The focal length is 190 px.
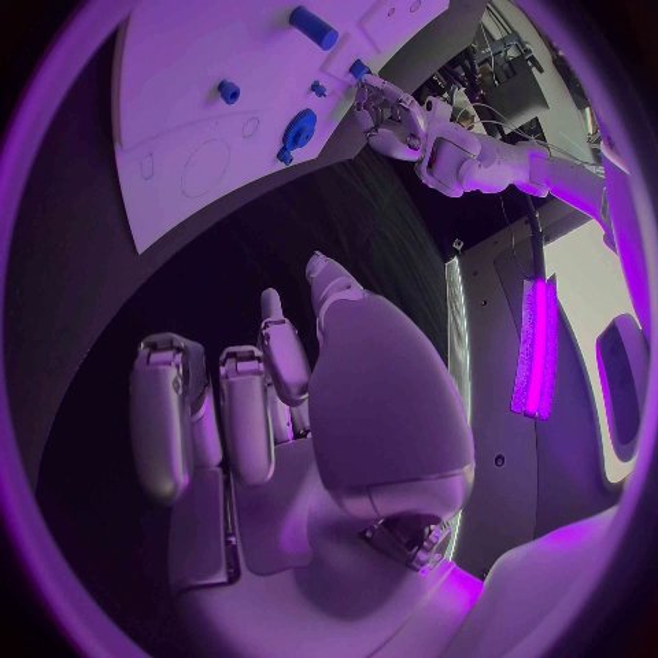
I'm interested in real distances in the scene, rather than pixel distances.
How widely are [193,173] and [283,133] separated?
14.2 centimetres

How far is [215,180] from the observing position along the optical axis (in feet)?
0.577

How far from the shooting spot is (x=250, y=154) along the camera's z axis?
191 mm

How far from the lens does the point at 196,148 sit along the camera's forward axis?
0.117m

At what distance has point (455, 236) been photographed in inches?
95.52

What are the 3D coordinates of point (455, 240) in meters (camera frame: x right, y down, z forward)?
(2.146, -1.149, 2.453)

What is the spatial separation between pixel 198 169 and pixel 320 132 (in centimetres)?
25.5

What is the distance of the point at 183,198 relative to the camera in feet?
0.488

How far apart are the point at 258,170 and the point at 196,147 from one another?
0.458ft

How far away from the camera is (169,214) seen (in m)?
0.146

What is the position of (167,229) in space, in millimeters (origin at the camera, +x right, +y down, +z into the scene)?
(-186, -94, 161)

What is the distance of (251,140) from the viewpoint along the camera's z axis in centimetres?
17.1

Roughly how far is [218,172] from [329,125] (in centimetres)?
24.9

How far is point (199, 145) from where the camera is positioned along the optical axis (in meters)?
0.117

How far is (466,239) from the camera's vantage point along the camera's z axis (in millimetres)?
2341

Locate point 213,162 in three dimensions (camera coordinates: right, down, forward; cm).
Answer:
(-12.2, -14.5, 14.9)
